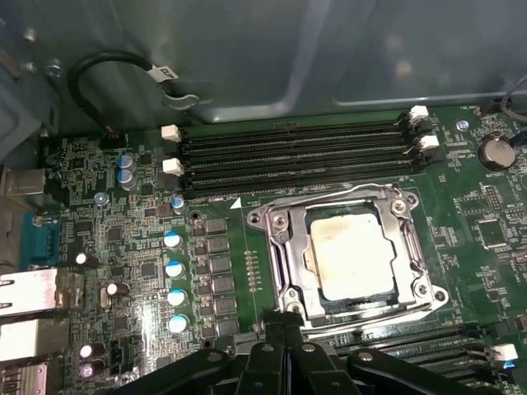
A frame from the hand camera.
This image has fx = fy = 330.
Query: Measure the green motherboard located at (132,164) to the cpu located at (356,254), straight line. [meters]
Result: 0.133 meters
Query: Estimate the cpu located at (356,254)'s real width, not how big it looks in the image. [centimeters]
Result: 4.6 centimeters
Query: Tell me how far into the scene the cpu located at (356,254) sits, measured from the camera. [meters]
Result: 0.175 meters
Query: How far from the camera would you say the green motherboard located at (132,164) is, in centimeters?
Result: 18.3 centimeters
